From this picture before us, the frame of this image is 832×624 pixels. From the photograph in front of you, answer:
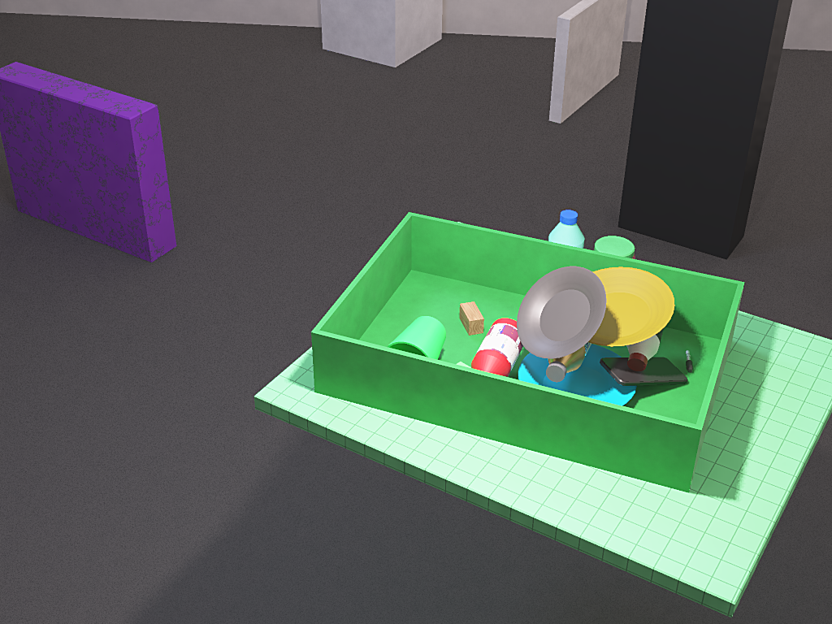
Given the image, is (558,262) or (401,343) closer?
(401,343)

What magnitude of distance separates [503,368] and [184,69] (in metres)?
3.360

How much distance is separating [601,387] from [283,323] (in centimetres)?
156.9

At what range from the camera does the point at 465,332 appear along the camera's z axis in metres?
1.925

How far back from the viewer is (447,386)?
1.679 metres

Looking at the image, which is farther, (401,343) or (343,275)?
(343,275)

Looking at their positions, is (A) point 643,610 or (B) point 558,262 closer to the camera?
(B) point 558,262

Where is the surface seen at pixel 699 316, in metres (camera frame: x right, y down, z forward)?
(0.483, 0.008, 1.906)

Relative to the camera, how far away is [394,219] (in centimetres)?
369.4

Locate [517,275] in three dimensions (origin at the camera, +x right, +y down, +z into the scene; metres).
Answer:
(0.183, -0.066, 2.001)

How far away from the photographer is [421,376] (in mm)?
1688

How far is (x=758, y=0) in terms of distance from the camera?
3.055 metres

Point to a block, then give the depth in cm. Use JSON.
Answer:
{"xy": [471, 318], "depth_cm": 190.5}

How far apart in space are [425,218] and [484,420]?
0.473 metres

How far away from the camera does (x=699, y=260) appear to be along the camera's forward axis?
137.98 inches

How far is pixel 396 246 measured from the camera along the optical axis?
197.7 centimetres

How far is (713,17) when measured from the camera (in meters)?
3.145

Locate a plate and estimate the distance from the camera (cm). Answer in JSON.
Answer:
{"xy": [561, 312], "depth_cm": 176.4}

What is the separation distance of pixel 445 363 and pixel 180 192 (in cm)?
237.9
